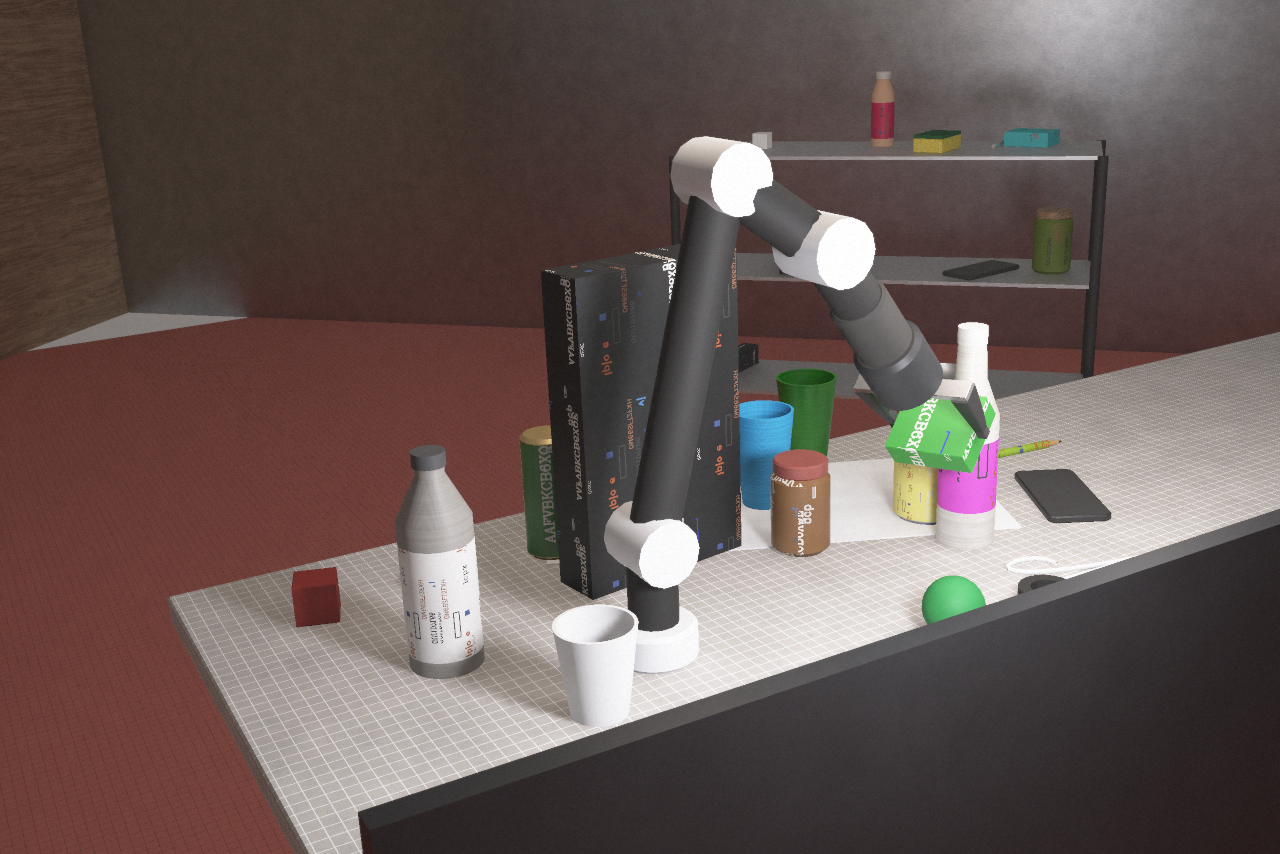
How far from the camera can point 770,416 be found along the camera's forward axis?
1545mm

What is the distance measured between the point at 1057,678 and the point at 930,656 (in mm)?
131

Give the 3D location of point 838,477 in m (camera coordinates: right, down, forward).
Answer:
(0.237, 0.060, 1.613)

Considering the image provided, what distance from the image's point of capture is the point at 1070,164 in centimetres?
455.7

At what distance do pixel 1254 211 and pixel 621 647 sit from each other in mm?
4023

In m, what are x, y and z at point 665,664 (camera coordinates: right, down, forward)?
(0.022, 0.207, 1.176)

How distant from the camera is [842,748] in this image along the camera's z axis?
88.4 cm

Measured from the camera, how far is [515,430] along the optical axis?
414.1 centimetres

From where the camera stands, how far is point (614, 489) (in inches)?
51.45

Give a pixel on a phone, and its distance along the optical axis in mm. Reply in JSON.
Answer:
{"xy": [1062, 496], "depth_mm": 1511}

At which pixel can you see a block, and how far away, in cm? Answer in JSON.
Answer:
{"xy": [316, 597], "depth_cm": 129.0}

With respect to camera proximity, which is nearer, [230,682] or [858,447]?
[230,682]

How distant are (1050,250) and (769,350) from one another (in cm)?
230.0

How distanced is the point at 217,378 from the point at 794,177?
7.165 ft

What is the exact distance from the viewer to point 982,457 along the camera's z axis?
1370 mm

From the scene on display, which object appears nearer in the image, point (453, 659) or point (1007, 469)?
point (453, 659)

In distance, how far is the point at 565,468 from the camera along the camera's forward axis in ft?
4.29

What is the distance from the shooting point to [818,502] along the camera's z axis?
1379 mm

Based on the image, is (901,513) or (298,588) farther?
(901,513)
